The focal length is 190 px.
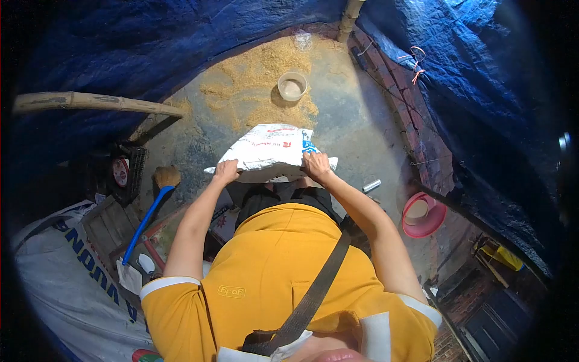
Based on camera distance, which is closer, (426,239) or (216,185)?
(216,185)

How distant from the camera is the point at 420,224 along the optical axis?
1.380 meters

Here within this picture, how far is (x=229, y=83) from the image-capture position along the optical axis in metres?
1.098

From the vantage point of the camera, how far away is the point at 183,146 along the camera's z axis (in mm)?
1189

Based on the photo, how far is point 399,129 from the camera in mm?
1237

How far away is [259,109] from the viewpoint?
1.152 meters

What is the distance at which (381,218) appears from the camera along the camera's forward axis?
0.326 metres

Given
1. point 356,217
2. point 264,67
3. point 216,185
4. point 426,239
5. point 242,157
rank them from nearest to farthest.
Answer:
point 356,217 → point 216,185 → point 242,157 → point 264,67 → point 426,239

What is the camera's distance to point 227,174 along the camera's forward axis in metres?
0.549

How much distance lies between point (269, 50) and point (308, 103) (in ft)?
1.533

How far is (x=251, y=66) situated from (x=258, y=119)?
389 mm

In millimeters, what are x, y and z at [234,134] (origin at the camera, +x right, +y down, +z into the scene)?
(-360, -305, 1187)

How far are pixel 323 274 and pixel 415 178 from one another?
4.898 ft

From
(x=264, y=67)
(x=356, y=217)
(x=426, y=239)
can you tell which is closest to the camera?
(x=356, y=217)

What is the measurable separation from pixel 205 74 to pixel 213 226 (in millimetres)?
1093

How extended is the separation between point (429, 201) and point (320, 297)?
65.00 inches

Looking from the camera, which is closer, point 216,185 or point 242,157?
point 216,185

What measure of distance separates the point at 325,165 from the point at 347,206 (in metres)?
0.156

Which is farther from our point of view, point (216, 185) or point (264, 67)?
point (264, 67)

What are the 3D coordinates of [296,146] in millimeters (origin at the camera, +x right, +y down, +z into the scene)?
(39, -141, 767)

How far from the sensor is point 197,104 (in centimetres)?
112.1

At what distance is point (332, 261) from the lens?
0.792ft

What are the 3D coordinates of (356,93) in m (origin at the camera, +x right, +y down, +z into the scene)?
(0.495, -0.624, 1.171)
